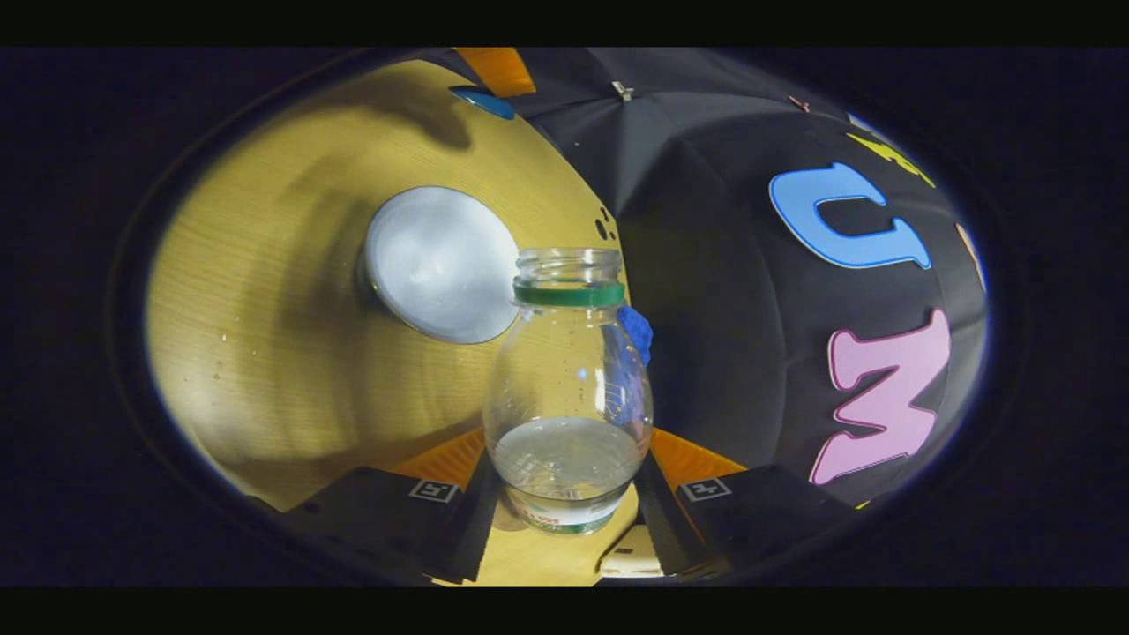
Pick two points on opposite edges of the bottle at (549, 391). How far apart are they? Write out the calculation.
Actual size ≈ 5.8 cm
Opposite edges: (487, 391), (650, 391)
Apparent size = 650 - 487 = 163 px
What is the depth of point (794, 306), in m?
0.322
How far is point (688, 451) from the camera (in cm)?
10.6
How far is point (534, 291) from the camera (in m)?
0.085
